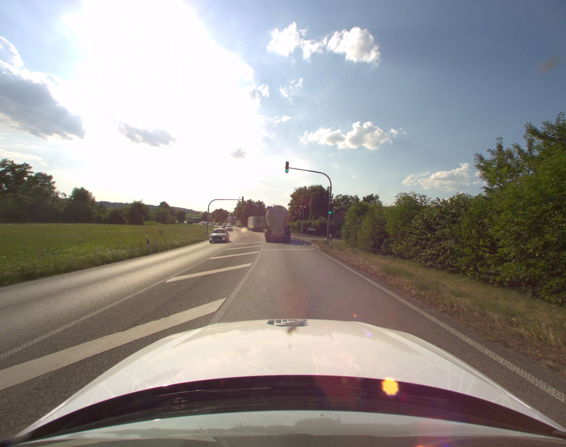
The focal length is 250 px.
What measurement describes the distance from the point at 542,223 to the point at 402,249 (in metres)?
6.57

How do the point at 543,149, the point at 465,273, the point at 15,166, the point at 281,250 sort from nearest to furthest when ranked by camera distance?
1. the point at 465,273
2. the point at 543,149
3. the point at 281,250
4. the point at 15,166

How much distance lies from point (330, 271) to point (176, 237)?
20.5m

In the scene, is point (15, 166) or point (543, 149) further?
point (15, 166)

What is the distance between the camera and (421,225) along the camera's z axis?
9830 millimetres

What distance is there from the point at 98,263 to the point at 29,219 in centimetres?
5877

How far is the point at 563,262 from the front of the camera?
4.76 metres

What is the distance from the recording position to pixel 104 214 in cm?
7457

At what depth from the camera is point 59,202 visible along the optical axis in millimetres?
56669

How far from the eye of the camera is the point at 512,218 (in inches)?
215

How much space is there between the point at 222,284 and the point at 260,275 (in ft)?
5.61

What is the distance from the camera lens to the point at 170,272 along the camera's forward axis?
336 inches

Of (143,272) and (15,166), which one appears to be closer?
(143,272)

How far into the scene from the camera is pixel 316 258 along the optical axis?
463 inches

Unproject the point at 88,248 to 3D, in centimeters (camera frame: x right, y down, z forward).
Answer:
(-981, 126, 1241)

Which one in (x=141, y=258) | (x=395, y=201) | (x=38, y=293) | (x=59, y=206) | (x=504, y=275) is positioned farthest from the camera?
(x=59, y=206)

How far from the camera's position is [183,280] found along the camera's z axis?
7.24 metres

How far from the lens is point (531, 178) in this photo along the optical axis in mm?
5175

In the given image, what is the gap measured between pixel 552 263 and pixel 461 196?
4.88m

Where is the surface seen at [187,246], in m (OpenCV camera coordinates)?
(-8.05, 1.91, 20.80)

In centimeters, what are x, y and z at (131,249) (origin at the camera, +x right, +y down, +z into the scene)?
(-820, 137, 1336)

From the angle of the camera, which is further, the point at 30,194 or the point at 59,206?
the point at 59,206

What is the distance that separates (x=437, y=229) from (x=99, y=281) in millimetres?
11031
